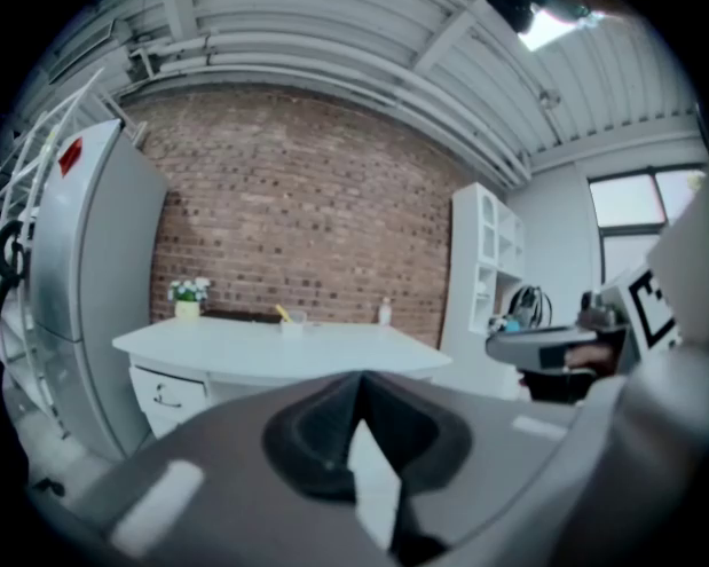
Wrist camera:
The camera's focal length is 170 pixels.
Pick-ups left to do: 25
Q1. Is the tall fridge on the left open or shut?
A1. The fridge is shut.

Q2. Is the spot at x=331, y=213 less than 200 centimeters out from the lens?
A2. Yes.

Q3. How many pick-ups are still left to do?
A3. 25 pick-ups

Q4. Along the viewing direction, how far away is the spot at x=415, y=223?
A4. 124.9 centimeters.

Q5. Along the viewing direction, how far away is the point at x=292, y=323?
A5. 68.8 centimeters.

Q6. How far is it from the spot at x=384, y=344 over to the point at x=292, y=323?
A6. 41.0 centimeters.

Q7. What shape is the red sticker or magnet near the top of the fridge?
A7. It looks roughly like a four-sided diamond.

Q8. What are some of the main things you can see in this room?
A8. A fridge, a white desk, flowers, a brick wall, a white cabinet and a window.

